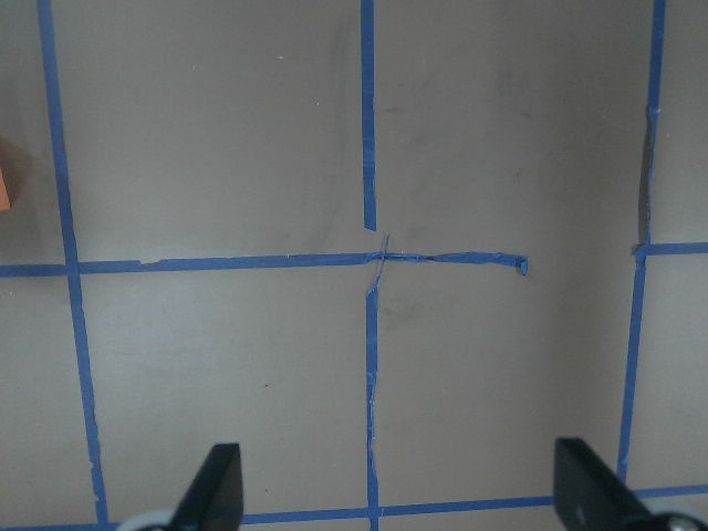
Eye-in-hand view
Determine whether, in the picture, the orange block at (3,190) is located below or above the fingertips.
above
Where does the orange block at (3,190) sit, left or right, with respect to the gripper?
left
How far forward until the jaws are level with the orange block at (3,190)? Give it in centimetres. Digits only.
24.6
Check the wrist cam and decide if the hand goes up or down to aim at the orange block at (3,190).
up
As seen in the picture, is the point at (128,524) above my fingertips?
no
